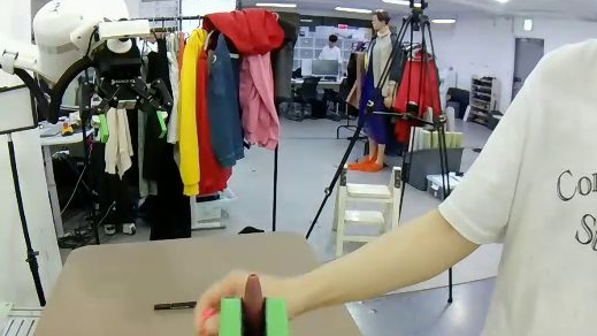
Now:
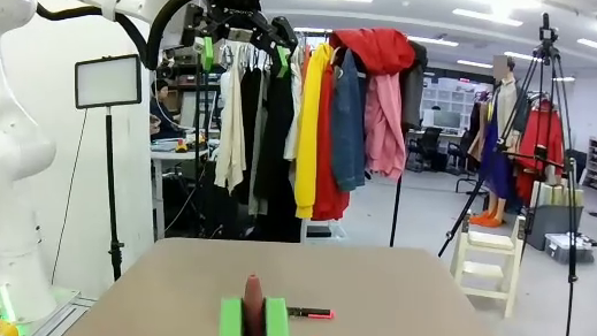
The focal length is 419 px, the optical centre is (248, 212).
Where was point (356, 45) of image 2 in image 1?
[227, 29]
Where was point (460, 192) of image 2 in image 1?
[341, 138]
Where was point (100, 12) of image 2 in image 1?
[0, 66]
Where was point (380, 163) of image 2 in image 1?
[256, 136]
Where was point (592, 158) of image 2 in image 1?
[475, 95]
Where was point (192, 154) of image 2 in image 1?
[79, 136]
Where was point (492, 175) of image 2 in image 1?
[370, 124]
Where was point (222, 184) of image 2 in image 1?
[113, 171]
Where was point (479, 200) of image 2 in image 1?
[359, 145]
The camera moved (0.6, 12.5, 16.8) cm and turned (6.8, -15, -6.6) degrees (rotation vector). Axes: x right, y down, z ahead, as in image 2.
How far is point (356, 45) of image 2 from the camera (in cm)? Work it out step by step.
Match in image 1: (227, 29)
Lens distortion: too large to triangulate
Depth ≈ 172.9 cm
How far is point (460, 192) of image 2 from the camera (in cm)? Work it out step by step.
Match in image 1: (341, 138)
Lens distortion: too large to triangulate
Depth ≈ 485.2 cm
